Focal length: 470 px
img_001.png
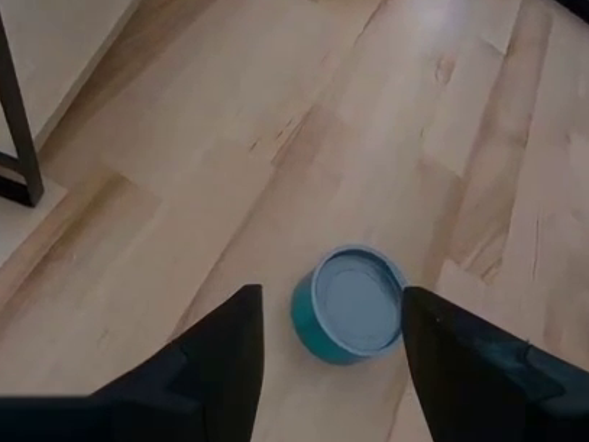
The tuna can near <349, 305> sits 27 centimetres from the camera.
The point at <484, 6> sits 52 centimetres from the camera.
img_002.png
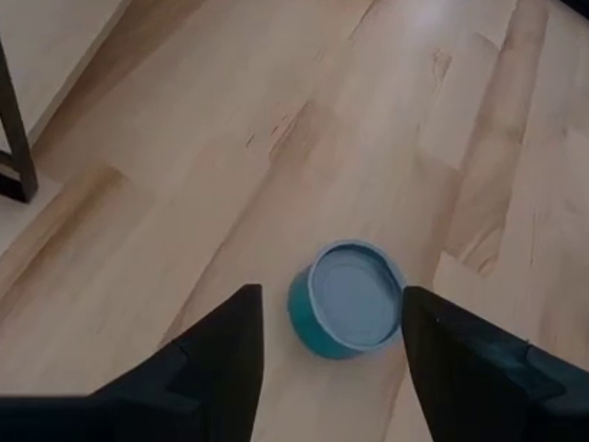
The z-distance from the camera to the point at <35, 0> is 26 centimetres.
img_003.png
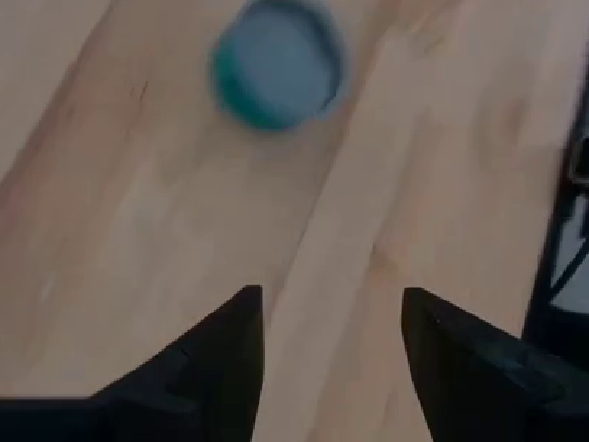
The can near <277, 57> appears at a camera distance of 23 centimetres.
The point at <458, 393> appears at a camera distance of 8 centimetres.
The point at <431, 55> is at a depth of 32 centimetres.
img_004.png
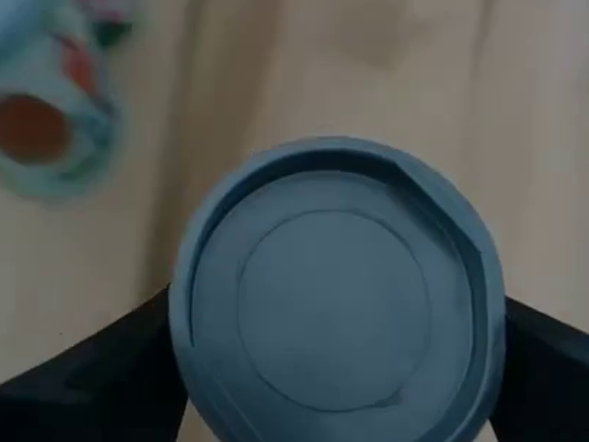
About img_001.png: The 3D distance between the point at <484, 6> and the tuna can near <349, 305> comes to 42 centimetres.
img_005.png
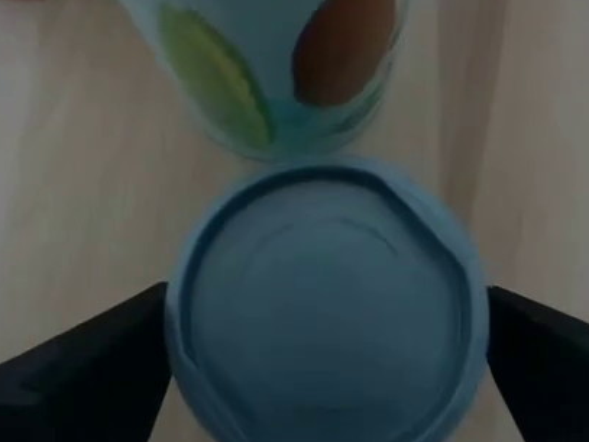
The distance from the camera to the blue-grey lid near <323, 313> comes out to 9 centimetres.
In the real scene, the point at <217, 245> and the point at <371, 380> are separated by 4 centimetres, point to point.
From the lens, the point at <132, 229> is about 12 centimetres away.
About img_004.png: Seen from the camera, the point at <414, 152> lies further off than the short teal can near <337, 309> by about 16 centimetres.
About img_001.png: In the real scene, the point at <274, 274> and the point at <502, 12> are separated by 43 centimetres, point to point.
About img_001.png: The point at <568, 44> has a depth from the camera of 55 centimetres.
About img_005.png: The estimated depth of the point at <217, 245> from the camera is 10 centimetres.
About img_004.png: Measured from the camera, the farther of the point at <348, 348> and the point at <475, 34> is the point at <475, 34>.
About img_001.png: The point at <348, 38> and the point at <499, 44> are 19 centimetres apart.
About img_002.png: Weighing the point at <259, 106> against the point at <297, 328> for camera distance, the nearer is the point at <297, 328>.
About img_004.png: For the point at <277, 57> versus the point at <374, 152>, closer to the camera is the point at <374, 152>.
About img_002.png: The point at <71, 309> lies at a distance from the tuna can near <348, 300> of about 15 centimetres.
